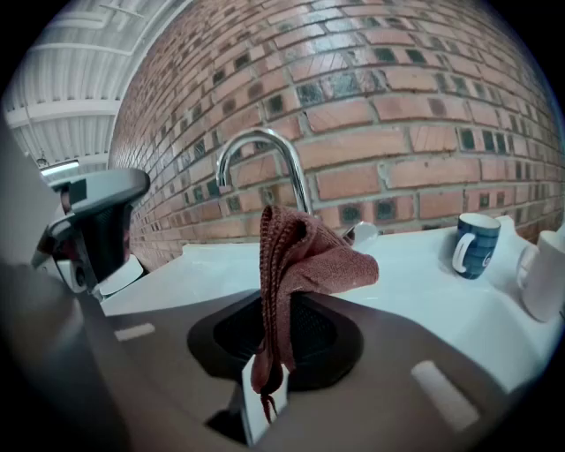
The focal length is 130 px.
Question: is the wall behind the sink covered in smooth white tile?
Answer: No, it's reddish brick.

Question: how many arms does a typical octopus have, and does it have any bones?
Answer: A typical octopus has eight arms and no bones.

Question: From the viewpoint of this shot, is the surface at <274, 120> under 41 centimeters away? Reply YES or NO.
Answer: YES

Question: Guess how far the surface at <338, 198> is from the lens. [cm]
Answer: 23.4 centimeters

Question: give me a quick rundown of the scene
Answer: A wrist or gripper camera looks at a white sink area with a curved chrome faucet in front of a brick wall. A reddish-brown cloth hangs in the middle of the view, right by the gripper. There are two mugs on the right, and a white corrugated ceiling shows at upper left.

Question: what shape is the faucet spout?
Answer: It's a tall curved arch that bends over like an upside-down U.

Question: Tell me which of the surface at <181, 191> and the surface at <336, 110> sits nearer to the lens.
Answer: the surface at <336, 110>

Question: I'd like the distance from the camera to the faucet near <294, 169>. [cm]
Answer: 17.3 centimeters

